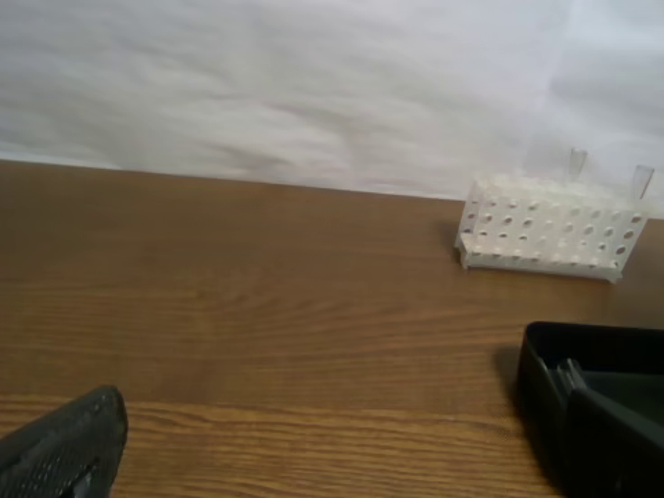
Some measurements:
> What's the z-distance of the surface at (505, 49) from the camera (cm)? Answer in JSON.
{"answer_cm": 54.2}
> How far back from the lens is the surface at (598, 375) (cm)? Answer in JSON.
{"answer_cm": 35.5}
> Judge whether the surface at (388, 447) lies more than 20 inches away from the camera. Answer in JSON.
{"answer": false}
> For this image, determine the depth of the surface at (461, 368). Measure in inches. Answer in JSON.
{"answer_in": 13.9}
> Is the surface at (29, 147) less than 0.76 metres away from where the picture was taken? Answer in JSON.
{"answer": true}
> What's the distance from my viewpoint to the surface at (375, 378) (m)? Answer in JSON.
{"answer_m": 0.335}
